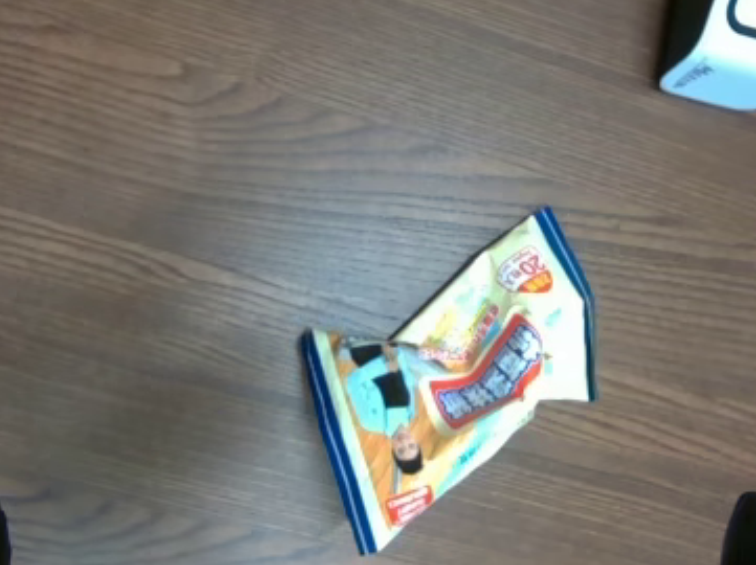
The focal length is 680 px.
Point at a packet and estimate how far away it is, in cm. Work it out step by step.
Pixel: (428, 394)
Opposite edges: (327, 449), (592, 309)
Size in pixels = √((592 − 327)² + (449 − 309)²) = 300 px
Physical size ≈ 19.5 cm
Distance = focal length × physical size / size in pixels = 680 × 19.5 / 300 = 44.2 cm
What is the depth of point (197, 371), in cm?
44.0
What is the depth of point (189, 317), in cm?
44.0
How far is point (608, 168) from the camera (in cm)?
49.4
